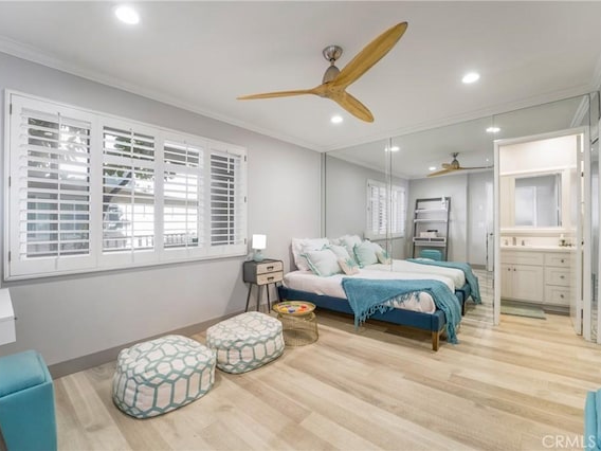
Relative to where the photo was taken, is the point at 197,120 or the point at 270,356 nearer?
the point at 270,356

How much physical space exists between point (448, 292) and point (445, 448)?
1795mm

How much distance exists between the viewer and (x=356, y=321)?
3335 millimetres

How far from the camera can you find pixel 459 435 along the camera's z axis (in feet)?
5.59

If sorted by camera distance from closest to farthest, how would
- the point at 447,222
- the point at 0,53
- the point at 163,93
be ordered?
the point at 0,53
the point at 163,93
the point at 447,222

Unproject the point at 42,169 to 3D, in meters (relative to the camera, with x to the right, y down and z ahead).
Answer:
(-2.13, -0.46, 2.24)

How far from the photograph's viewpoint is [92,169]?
2.50 meters

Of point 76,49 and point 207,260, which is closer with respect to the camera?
point 76,49

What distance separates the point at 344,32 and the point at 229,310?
3.25 metres

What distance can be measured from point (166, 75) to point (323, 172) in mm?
3214

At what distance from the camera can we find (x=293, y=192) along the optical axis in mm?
4659

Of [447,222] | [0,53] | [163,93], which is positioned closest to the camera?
[0,53]

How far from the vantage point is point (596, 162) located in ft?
9.74

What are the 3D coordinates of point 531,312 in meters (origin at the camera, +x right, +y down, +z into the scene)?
(3.30, 1.25, 4.03)

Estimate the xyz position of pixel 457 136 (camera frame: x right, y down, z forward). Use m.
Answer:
(2.17, -1.24, 3.87)

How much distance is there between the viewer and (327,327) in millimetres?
3531

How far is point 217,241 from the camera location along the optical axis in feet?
11.6

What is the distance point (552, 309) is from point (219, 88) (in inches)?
214

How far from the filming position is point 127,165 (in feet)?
8.95

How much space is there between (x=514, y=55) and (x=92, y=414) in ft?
14.1

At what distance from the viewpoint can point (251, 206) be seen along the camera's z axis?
3.95 metres

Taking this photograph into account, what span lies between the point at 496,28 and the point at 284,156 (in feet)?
9.90

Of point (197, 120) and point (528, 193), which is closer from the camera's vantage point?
point (197, 120)
